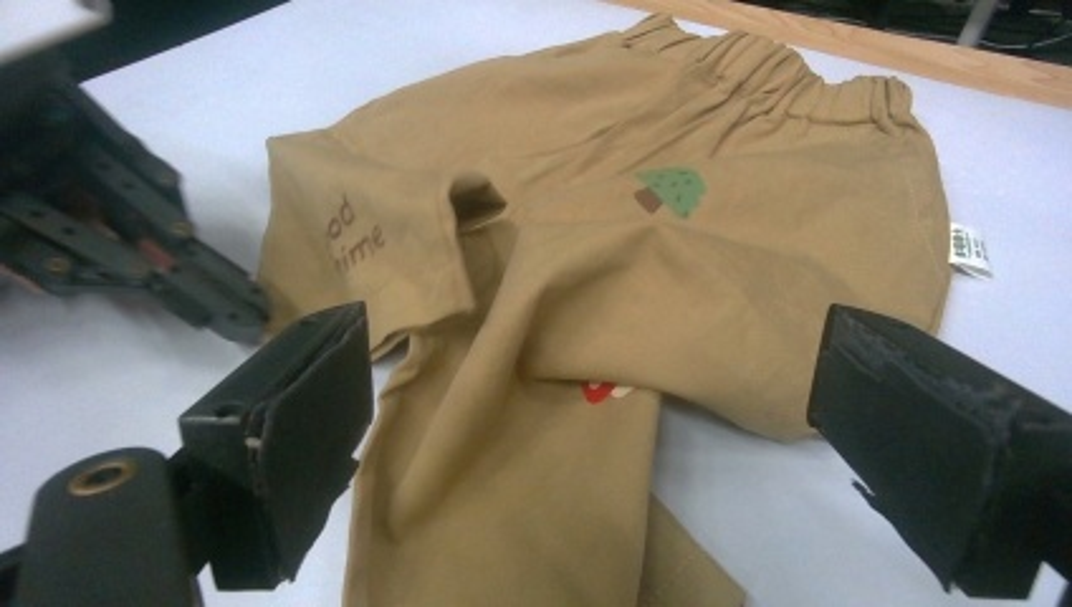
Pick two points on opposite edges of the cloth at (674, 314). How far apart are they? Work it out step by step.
True size ≈ 23.3 cm
Edges: (383, 393), (947, 242)
Size in the image = √((947 - 383)² + (393 - 242)²) = 584 px
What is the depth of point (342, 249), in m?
0.227
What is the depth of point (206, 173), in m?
0.334
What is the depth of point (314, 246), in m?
0.245
